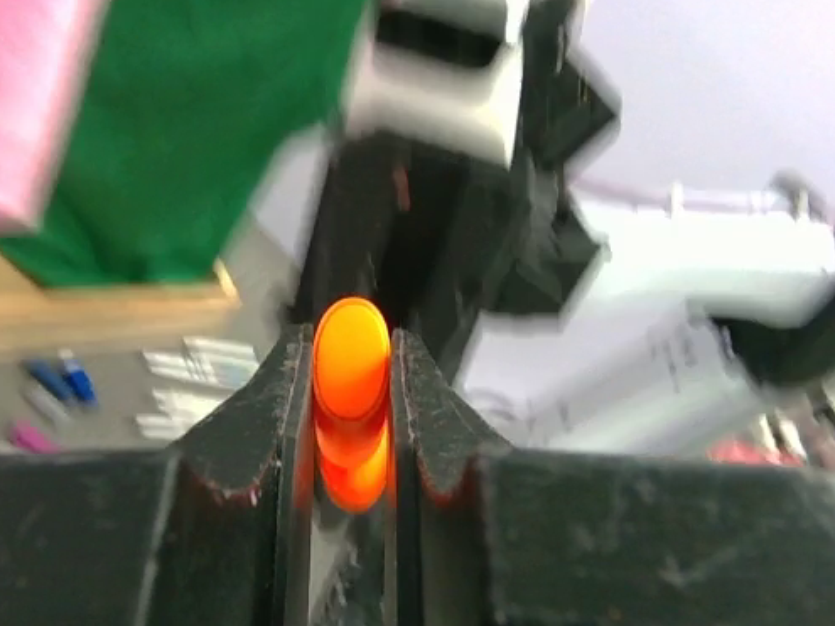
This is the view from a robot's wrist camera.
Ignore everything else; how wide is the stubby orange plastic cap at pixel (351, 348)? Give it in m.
0.014
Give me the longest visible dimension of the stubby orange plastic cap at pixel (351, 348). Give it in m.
0.025
